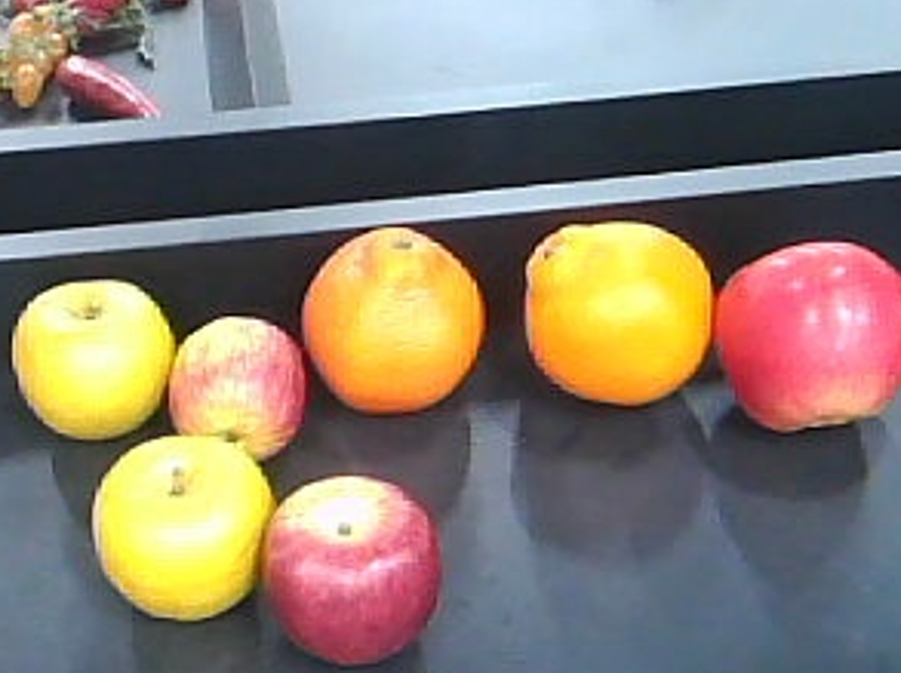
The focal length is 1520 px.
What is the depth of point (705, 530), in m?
0.714
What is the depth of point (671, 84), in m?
0.880
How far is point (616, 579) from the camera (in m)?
0.694
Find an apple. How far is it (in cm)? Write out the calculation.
Pixel: (349, 545)
Edge pixels: (353, 477), (353, 665)
Apparent size = 665 - 477 = 188 px
Physical size ~ 7.9 cm
Distance = focal length * physical size / apparent size = 1520 * 7.9 / 188 = 63.9 cm
